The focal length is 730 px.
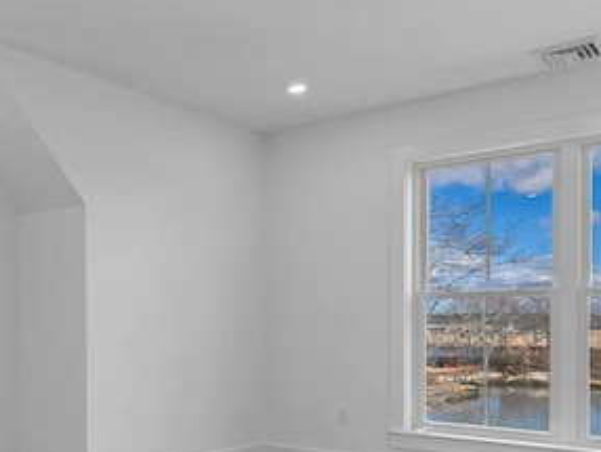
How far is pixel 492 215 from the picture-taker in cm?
510

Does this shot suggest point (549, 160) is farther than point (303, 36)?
Yes

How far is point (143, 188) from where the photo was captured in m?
4.75

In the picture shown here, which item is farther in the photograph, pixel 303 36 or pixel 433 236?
pixel 433 236

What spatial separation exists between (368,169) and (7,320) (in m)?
2.70

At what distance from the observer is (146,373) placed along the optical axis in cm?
457

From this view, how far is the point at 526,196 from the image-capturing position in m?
5.00

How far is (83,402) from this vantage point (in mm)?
4109

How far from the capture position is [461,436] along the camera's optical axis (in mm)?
4884

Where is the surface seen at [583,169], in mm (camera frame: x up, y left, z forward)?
(299, -1630, 4811)

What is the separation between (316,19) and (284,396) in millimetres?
2872

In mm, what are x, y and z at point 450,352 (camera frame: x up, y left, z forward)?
(-872, -987, 5120)

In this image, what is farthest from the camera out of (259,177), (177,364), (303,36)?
(259,177)

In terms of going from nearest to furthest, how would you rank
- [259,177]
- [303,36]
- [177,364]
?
[303,36] < [177,364] < [259,177]

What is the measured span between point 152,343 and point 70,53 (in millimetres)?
1854

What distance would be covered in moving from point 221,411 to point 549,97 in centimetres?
291

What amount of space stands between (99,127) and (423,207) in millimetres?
2272

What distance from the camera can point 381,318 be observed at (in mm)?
5199

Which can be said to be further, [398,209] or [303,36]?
[398,209]

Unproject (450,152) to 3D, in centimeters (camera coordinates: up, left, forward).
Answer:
(45, -93, 512)

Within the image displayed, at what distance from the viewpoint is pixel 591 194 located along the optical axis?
4811 millimetres

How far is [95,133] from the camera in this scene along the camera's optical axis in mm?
4418

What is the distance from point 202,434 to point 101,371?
110 cm
